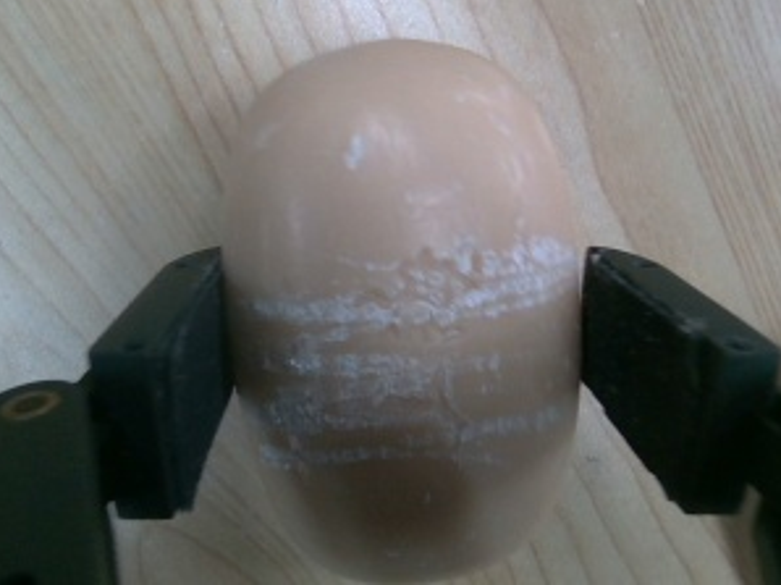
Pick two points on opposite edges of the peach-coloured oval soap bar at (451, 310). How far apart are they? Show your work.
Real size ≈ 5.0 cm
Edge pixels: (229, 310), (577, 310)
Size in the image = 577 − 229 = 348 px
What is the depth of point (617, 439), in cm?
12.0
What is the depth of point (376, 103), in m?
0.075
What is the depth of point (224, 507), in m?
0.112
